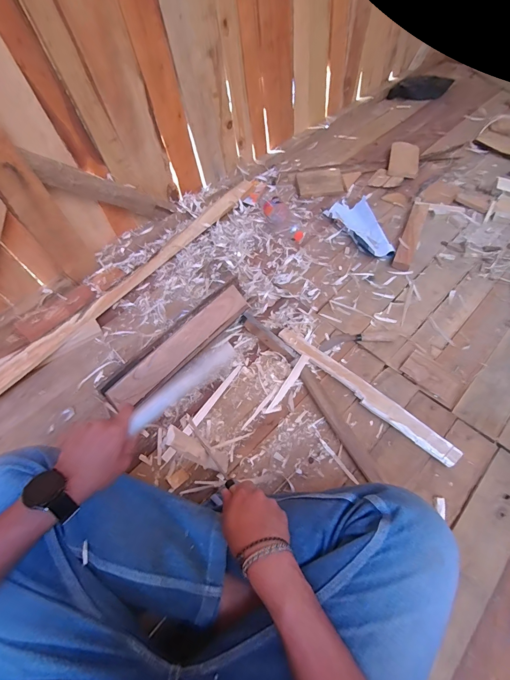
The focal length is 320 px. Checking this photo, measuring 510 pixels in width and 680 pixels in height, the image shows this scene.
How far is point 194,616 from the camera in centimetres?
44.5

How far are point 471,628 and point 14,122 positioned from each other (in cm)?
119.8

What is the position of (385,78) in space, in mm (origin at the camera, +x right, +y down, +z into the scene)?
(581, -1167, 1434)

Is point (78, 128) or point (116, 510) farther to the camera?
point (78, 128)

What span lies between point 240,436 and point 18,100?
31.27 inches

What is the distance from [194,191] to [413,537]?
3.461 ft

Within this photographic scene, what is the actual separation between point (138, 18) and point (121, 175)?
319mm

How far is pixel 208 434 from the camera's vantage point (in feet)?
2.23

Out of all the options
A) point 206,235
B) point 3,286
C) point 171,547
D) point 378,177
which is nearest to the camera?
point 171,547

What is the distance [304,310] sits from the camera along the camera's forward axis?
0.84m

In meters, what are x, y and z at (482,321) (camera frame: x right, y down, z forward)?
(0.566, -0.046, 0.801)

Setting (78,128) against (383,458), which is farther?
(78,128)

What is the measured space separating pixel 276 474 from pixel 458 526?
33.6 centimetres

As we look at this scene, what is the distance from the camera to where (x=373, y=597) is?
0.36 metres

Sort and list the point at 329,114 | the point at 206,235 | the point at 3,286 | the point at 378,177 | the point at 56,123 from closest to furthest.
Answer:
the point at 56,123, the point at 3,286, the point at 206,235, the point at 378,177, the point at 329,114

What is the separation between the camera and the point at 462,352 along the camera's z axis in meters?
0.76

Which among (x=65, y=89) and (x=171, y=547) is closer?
(x=171, y=547)

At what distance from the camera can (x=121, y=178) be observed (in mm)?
858

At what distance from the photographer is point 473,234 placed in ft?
3.18

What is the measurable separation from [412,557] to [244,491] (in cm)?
21.2

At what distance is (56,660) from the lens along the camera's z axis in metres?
0.37

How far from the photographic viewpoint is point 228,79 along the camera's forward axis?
925mm

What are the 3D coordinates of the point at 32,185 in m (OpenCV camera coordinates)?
(-0.473, -0.328, 0.681)
